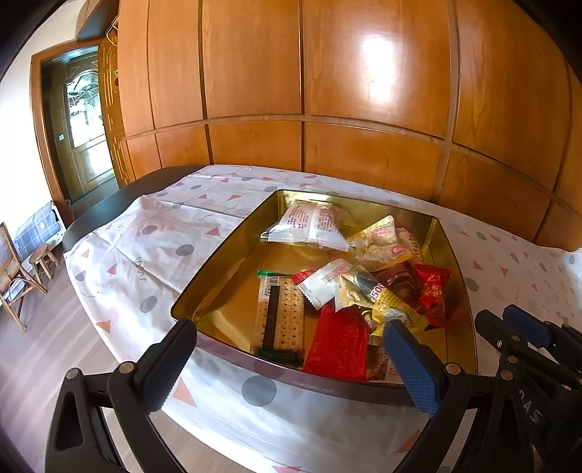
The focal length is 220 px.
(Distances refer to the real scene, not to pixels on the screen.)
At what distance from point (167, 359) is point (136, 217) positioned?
0.43 metres

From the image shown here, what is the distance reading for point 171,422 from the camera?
143 millimetres

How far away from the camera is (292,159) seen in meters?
0.62

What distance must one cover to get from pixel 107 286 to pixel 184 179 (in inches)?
17.66

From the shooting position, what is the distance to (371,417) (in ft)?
0.47

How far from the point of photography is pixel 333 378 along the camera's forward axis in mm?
130

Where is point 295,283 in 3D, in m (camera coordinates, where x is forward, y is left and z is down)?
(0.234, -0.007, 0.032)

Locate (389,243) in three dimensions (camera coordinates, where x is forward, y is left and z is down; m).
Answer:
(0.276, -0.134, -0.013)

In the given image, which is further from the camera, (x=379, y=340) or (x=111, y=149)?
(x=111, y=149)

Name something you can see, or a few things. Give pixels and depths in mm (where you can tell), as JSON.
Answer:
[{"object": "cracker pack", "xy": [278, 313], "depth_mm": 210}, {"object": "yellow wrapper", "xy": [395, 310], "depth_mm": 181}, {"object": "wooden panelled wall", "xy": [363, 109], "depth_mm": 443}, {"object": "white packet", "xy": [308, 221], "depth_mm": 267}, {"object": "door", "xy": [80, 120]}, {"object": "gold tin tray", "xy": [233, 276], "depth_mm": 278}]

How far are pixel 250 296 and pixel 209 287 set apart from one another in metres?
0.05

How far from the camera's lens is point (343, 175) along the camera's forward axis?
22.68 inches

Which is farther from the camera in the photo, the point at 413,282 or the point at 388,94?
the point at 388,94

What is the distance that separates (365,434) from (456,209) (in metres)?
0.57

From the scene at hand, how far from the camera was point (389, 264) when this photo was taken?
24.6cm

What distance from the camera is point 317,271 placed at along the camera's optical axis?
0.24 meters

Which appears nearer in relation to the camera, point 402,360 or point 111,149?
point 402,360

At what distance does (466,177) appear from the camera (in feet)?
1.32
